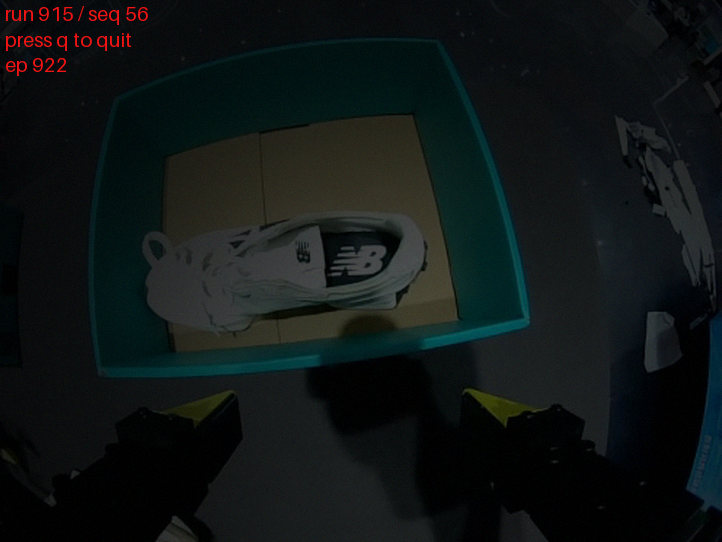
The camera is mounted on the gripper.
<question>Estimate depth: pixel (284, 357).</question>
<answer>20 cm</answer>
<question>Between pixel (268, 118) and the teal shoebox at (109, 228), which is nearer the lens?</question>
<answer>The teal shoebox at (109, 228)</answer>
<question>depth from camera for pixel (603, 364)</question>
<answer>36 cm</answer>
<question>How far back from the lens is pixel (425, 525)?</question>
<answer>31 cm</answer>
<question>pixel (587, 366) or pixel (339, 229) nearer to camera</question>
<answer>Pixel (339, 229)</answer>
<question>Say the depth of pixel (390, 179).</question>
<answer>37 cm</answer>
